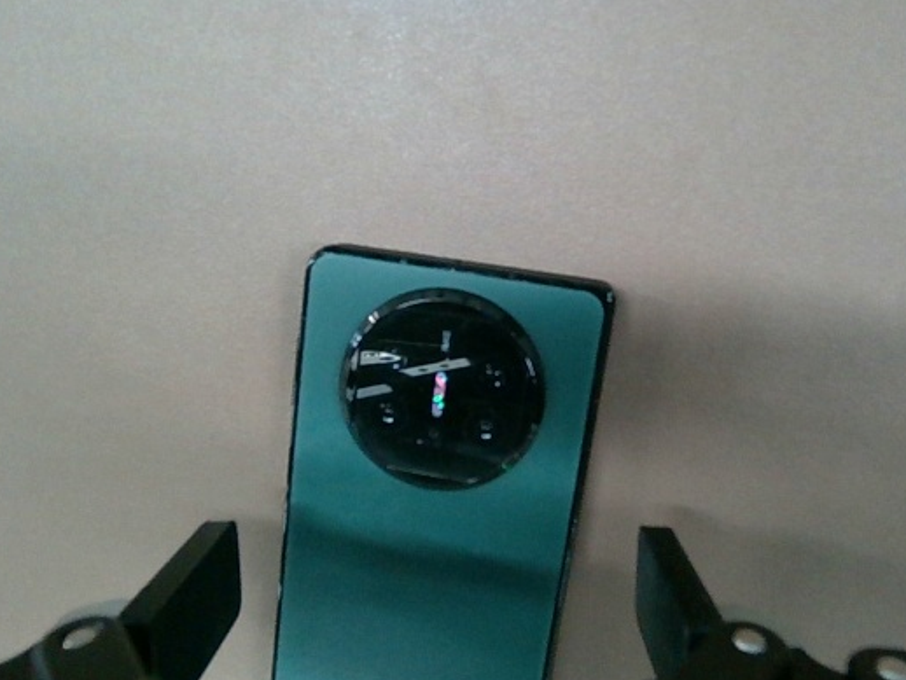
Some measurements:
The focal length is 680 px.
(1) How far from the tips of my gripper is the long dark-green phone at (432, 485)?
Solution: Close to 1.5 cm.
